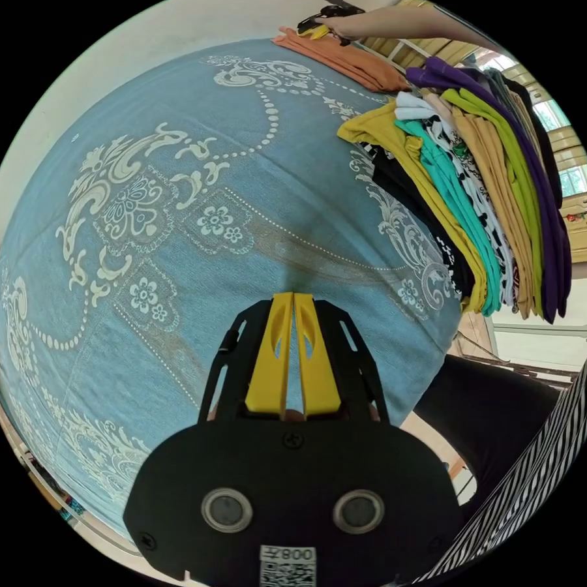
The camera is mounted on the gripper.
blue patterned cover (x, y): (173, 198)
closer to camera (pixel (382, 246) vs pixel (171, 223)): Pixel (171, 223).
